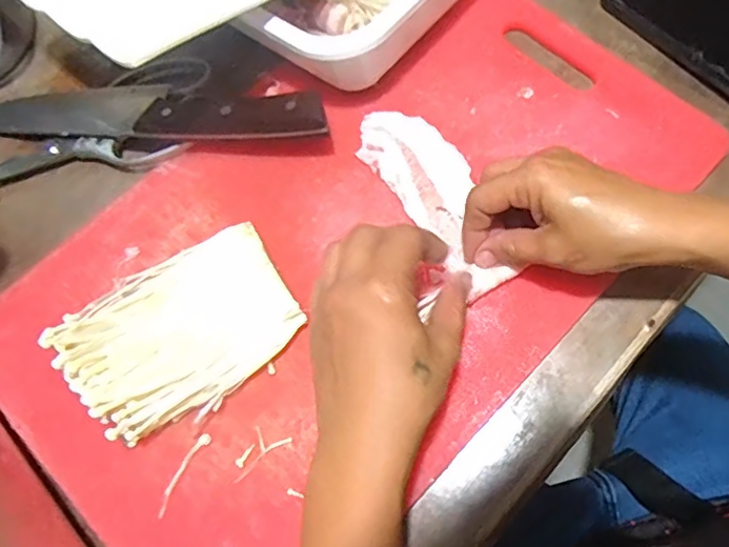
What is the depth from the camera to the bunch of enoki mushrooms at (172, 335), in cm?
34.3
